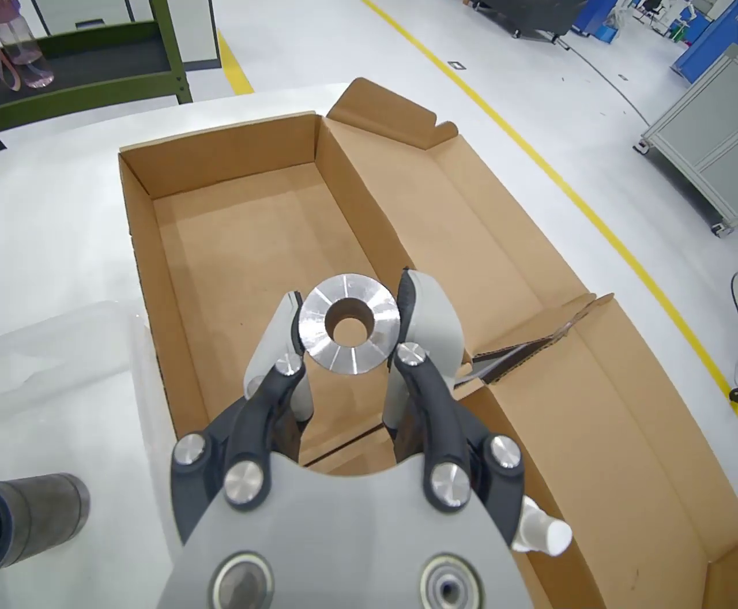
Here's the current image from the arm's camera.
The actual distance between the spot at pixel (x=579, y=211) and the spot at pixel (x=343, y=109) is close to 1.66 m.
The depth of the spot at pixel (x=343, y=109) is 0.32 m.
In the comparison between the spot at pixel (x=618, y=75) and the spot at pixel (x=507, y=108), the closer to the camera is the spot at pixel (x=507, y=108).
